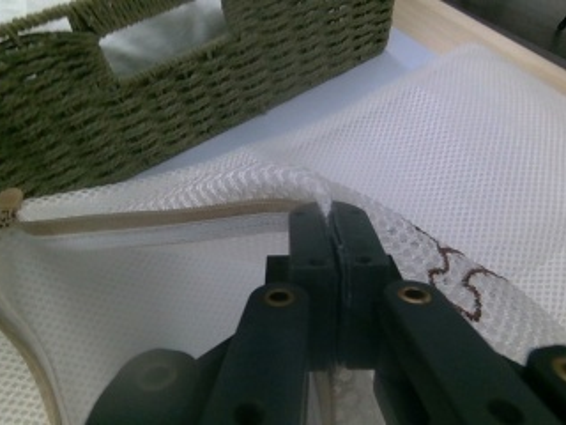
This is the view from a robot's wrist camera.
Taking depth into account, the surface at <110, 91> and the surface at <290, 190> are 191mm apart.
The estimated distance from the surface at <501, 213> to the surface at <25, 124> is 294mm.
Between the surface at <110, 91> and the surface at <398, 121>, the greater distance from the camera belongs to the surface at <398, 121>.
The real-world distance between the surface at <398, 121> and the surface at <513, 192> is approximately 95mm.
The scene depth at the surface at <290, 190> is 99mm.
By my estimate, the surface at <513, 192> is 249mm from the camera.
The scene depth at the surface at <501, 213> is 242mm.
